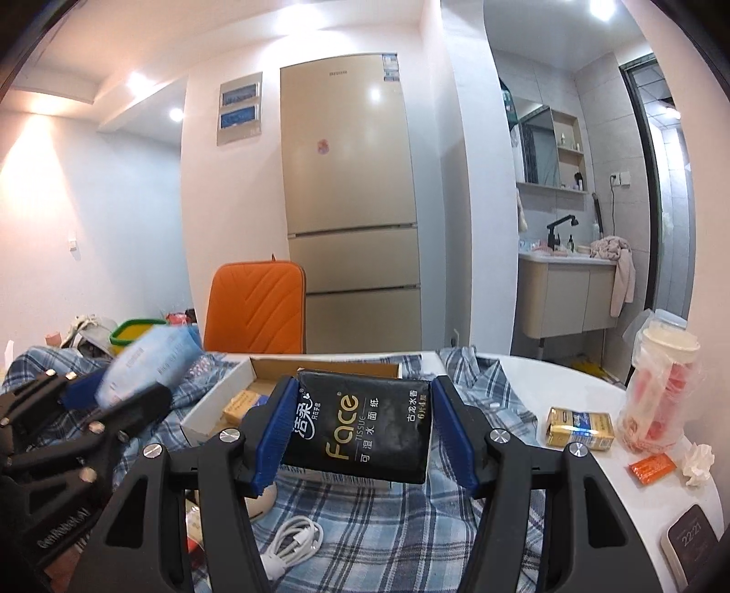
I need to know if the spot at (340, 221) is closer than 800 millimetres to the camera.
nope
How far does the camera sit from the spot at (232, 391)?
about 361 millimetres
What's the distance from my viewpoint to the spot at (542, 363)?
about 417 millimetres
How far into the scene is the spot at (195, 460), counting from the camera?
about 65 millimetres
the depth at the spot at (423, 190)?
about 1517 millimetres
Work out how far the spot at (162, 148) is from the camera's viewpoint.
about 2293 millimetres
What's the z-distance of the spot at (264, 383) from the camera?
about 412 millimetres
